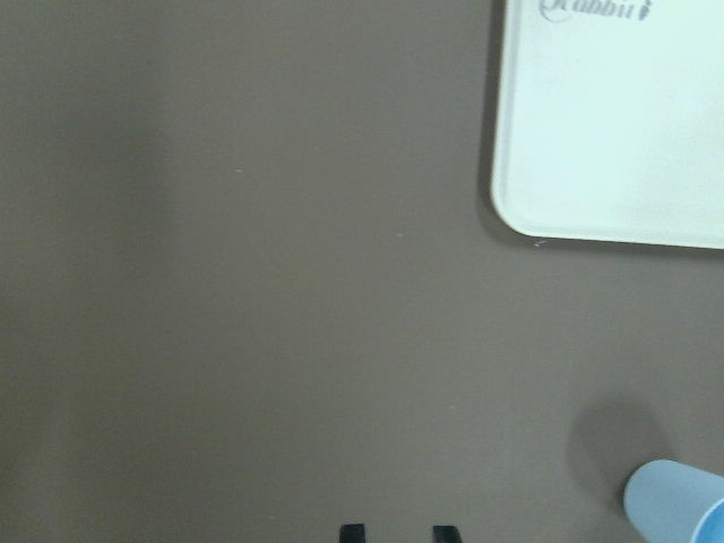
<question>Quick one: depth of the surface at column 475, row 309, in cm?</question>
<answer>I'd say 38.0 cm.</answer>
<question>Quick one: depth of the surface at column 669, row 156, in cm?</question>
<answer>I'd say 39.8 cm.</answer>
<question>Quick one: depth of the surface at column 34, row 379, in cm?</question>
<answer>I'd say 34.2 cm.</answer>
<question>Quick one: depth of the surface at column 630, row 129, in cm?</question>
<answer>I'd say 39.4 cm.</answer>
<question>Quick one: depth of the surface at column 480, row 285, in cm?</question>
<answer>I'd say 38.1 cm.</answer>
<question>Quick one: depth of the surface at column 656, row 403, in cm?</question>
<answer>I'd say 40.1 cm.</answer>
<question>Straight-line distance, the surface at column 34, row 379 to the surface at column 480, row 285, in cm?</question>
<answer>About 30.7 cm apart.</answer>
